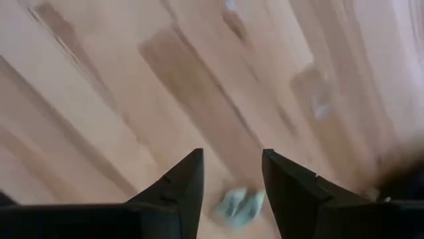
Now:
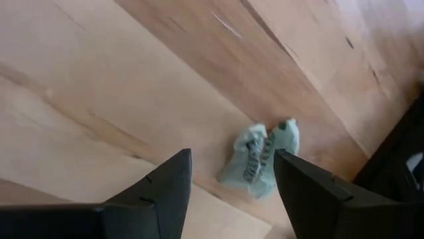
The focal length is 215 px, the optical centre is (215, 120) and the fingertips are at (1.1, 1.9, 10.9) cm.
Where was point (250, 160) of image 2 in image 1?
[230, 204]
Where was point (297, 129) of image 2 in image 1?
[260, 199]
